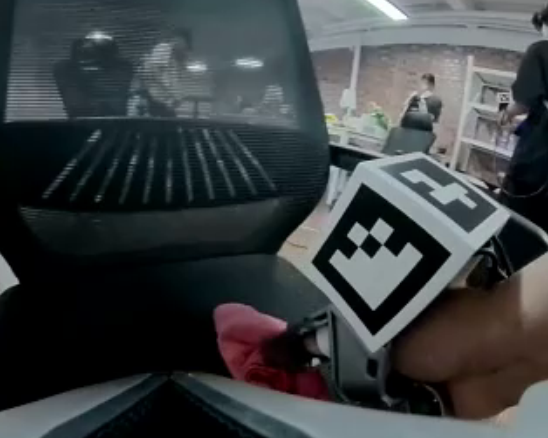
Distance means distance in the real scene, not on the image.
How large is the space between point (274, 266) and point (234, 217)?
0.403 feet

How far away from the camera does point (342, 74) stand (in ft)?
16.572

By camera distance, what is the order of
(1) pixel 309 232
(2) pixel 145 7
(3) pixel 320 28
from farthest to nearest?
1. (3) pixel 320 28
2. (1) pixel 309 232
3. (2) pixel 145 7

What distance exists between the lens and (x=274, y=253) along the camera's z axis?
516mm

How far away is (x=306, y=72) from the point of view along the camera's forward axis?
16.51 inches

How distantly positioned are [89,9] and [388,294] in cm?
42.6

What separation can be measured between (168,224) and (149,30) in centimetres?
27.1

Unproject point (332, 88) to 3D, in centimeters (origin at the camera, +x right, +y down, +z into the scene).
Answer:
(123.6, -249.8, 522.7)

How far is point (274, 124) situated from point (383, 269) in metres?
0.312

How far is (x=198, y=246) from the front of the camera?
16.05 inches

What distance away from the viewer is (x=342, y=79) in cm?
506.9

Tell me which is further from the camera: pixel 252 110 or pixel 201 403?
pixel 252 110

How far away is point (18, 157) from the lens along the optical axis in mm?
187

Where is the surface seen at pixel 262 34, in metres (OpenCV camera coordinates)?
(0.002, -0.285, 0.385)

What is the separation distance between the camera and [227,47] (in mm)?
353

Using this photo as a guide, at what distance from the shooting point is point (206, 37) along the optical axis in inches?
13.23

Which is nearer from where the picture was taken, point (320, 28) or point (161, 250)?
point (161, 250)

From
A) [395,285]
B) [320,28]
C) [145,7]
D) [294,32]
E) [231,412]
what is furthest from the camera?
[320,28]

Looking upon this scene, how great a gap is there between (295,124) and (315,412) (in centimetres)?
38.7

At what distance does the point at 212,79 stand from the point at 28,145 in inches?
9.85

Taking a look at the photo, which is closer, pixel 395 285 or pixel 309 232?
pixel 395 285

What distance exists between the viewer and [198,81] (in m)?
0.330

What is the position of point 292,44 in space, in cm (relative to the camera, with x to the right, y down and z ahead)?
(4.7, -27.8, 41.2)
